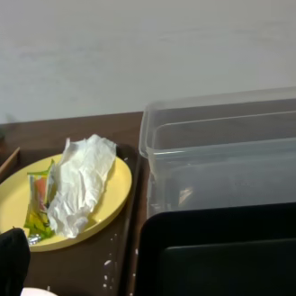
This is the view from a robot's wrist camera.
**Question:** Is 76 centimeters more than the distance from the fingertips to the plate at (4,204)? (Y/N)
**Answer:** Y

